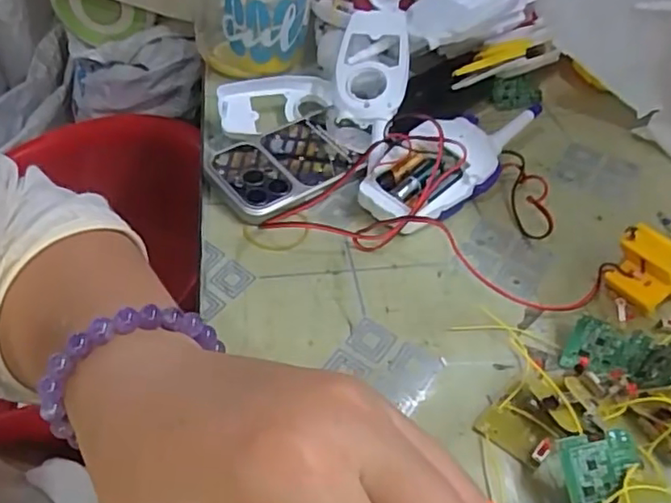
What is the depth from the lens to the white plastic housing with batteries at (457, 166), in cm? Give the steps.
Edges: (364, 210), (539, 105)
True span across the view ≈ 14.9 cm
Span in pixels = √((539 − 364)² + (210 − 105)²) = 204 px
Focal length ≈ 610 px
Depth = focal length × true span ÷ span in pixels = 610 × 14.9 ÷ 204 = 44.6 cm
